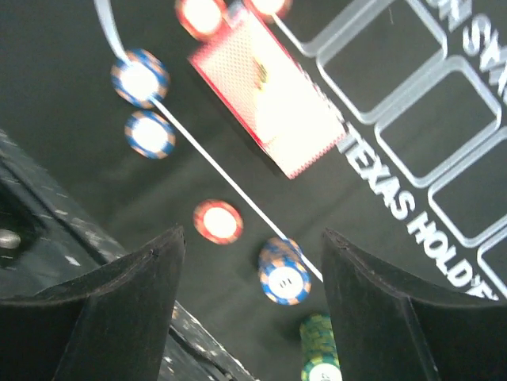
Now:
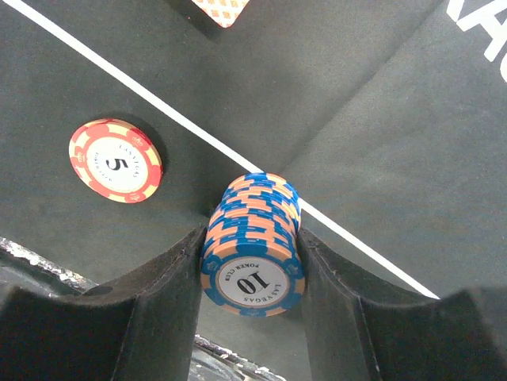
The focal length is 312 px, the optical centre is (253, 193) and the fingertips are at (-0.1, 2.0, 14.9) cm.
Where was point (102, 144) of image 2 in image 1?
[214, 210]
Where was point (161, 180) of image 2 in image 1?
[240, 234]
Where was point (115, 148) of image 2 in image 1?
[221, 214]
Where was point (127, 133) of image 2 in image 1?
[230, 209]
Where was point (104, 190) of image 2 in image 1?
[209, 235]
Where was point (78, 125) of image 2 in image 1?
[203, 199]
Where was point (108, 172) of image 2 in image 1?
[213, 226]
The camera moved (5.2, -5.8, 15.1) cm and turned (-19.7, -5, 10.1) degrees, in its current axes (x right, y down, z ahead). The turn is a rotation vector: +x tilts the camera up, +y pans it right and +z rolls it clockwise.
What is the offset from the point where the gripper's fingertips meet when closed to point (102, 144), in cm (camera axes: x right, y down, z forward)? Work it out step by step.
In image 1: (214, 210)
Lens distortion: small
Without the rotation = (214, 210) rotated by (19.7, 5, -10.1) degrees = (235, 105)
Disparity in x = 235 − 102 = 133 px
Pixels from centre = 235 − 253 = -18 px
Depth = (focal length × move right − pixels from centre × move ahead) / disparity = (312 × 5.2 − (-18) × 15.1) / 133 = (1622.4 − (-271.8)) / 133 = 1894.2 / 133 = 14.2 cm
Right of the camera = (x − centre x) × depth / focal length = (102 − 253) × 14.2 / 312 = -6.9 cm
Down from the camera = (y − centre y) × depth / focal length = (144 − 193) × 14.2 / 312 = -2.2 cm
From the fingertips = (right, down, depth) − fingertips = (-6.9, -2.2, 14.2) − (-0.1, 2.0, 14.9) = (-6.8, -4.2, -0.7) cm
Between the fingers? no
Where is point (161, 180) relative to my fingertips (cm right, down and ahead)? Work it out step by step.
In image 1: (240, 234)
Lens distortion: small
Without the rotation = (240, 234) rotated by (19.7, 5, -10.1) degrees = (265, 125)
Disparity in x = 265 − 161 = 104 px
Pixels from centre = 265 − 253 = 12 px
Depth = (focal length × move right − pixels from centre × move ahead) / disparity = (312 × 5.2 − 12 × 15.1) / 104 = (1622.4 − 181.2) / 104 = 1441.2 / 104 = 13.9 cm
Right of the camera = (x − centre x) × depth / focal length = (161 − 253) × 13.9 / 312 = -4.1 cm
Down from the camera = (y − centre y) × depth / focal length = (180 − 193) × 13.9 / 312 = -0.6 cm
From the fingertips = (right, down, depth) − fingertips = (-4.1, -0.6, 13.9) − (-0.1, 2.0, 14.9) = (-4.0, -2.6, -1.0) cm
Between the fingers? no
